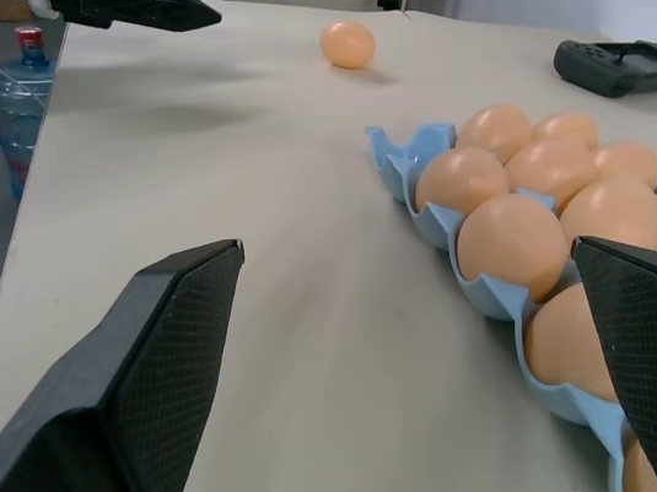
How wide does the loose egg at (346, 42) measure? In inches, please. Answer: The breadth of the loose egg at (346, 42) is about 2.0 inches.
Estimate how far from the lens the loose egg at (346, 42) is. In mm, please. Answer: The range from the camera to the loose egg at (346, 42) is 435 millimetres.
